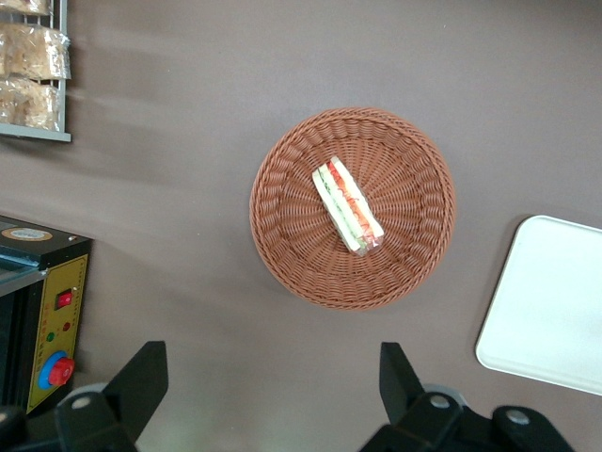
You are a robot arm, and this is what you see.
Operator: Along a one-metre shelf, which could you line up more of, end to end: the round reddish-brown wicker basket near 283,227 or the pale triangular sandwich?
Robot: the pale triangular sandwich
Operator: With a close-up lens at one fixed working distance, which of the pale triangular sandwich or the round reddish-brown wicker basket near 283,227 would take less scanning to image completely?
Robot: the pale triangular sandwich
